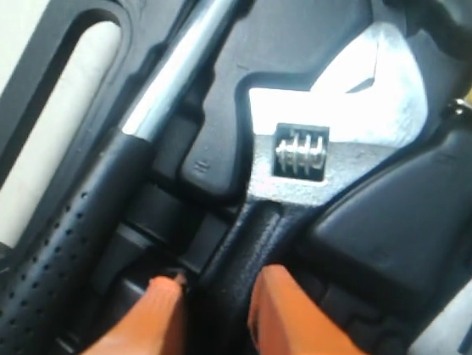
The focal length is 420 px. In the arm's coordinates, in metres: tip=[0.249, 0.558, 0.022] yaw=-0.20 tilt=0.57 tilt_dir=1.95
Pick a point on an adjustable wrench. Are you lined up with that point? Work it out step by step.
Adjustable wrench: pixel (301, 183)
Going straight down, the gripper lands at: (228, 296)
Offset right in the picture ≈ 0.021 m
Offset up in the picture ≈ 0.034 m
Picture right, in the arm's axes = (cos(yaw), sin(yaw)) = (cos(-0.20), sin(-0.20)) = (0.980, -0.199)
Picture up, in the arm's axes = (-sin(yaw), cos(yaw)) = (0.199, 0.980)
Move = offset right × picture right + offset up × picture up = 0.021 × (0.980, -0.199) + 0.034 × (0.199, 0.980) = (0.027, 0.029) m
Target = tip + move = (0.249, 0.558) + (0.027, 0.029) = (0.276, 0.587) m
Length of the move = √(0.027² + 0.029²) = 0.040 m
Lined up (within 0.02 m)? 0.040 ≥ 0.02, so no
